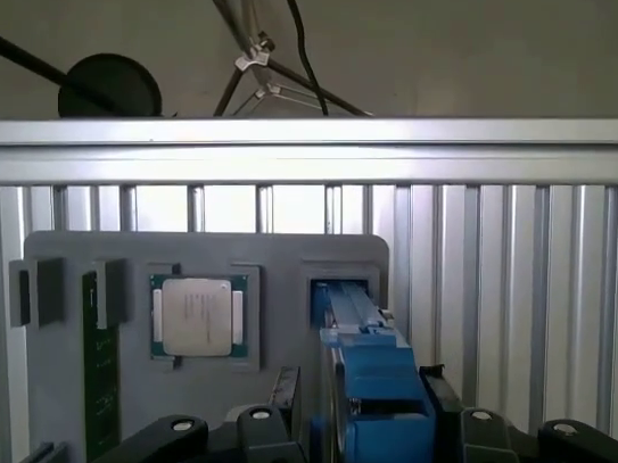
### Please report the distance between the lens and the surface at <368, 83>. In inches, please. Reply in plain English.
41.9 in, roughly.

### The surface at <275, 153> and the surface at <427, 444>: which is further from the camera? Reply in plain English.
That's the surface at <275, 153>.

### i need the depth for the surface at <205, 195>
In inches, please. Reply in plain English.
10.3 in from the camera.

### Which one's further back, the surface at <191, 196> or the surface at <82, 34>? Reply in plain English.
The surface at <82, 34> is farther.

### Please determine how far apart the surface at <368, 83> and the surface at <82, 34> are. In inches, please. Reply in plain English.
Around 27.1 in, point to point.

### Distance from the surface at <205, 195> to the surface at <275, 153>? In inches, please. Reply in plain English.
1.9 in or so.

### what is distance of the surface at <239, 379> to the camera
In inches, please. Reply in plain English.
9.9 in or so.

